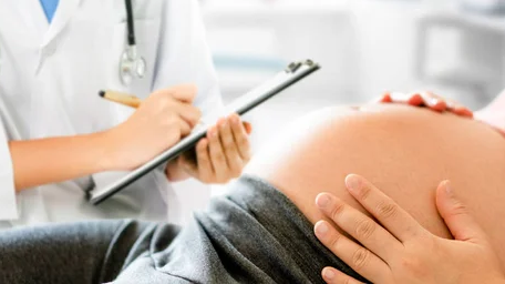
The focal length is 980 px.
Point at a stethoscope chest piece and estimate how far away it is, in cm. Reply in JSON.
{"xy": [132, 66], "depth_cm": 121.0}
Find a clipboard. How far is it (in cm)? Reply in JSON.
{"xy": [202, 129], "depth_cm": 116.0}
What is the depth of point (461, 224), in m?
0.97
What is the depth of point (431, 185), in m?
1.01
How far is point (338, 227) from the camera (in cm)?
96.6
